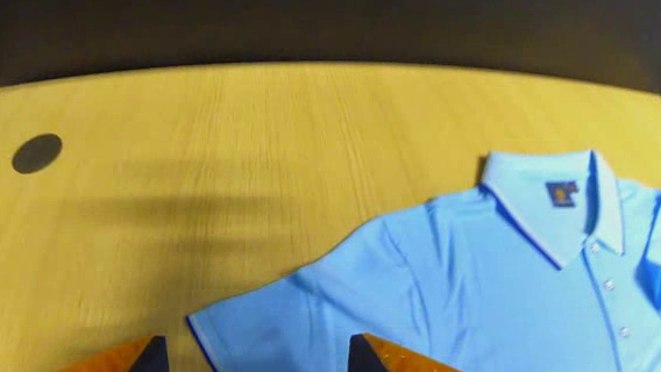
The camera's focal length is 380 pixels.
**Question:** Compute the depth of the point at x=87, y=120 in camera coordinates. (in mm)
**Answer:** 293

**Question:** Taking depth into account, what's the distance between the point at x=296, y=351 and the point at x=313, y=169, in mm?
**Answer:** 155

**Question:** The point at x=393, y=29 is how far from the camera, in mm?
**Answer:** 332

